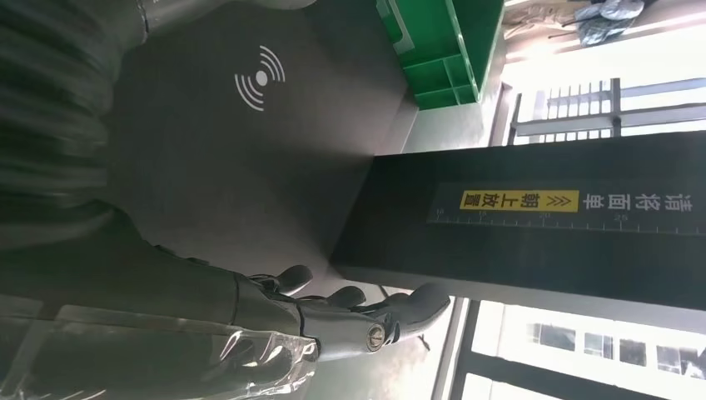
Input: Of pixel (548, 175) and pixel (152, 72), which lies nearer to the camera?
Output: pixel (152, 72)
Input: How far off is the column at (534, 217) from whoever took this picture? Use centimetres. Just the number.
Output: 29
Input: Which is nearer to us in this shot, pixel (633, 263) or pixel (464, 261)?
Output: pixel (633, 263)
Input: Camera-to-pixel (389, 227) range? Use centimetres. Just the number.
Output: 35
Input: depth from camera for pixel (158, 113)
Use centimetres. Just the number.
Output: 22
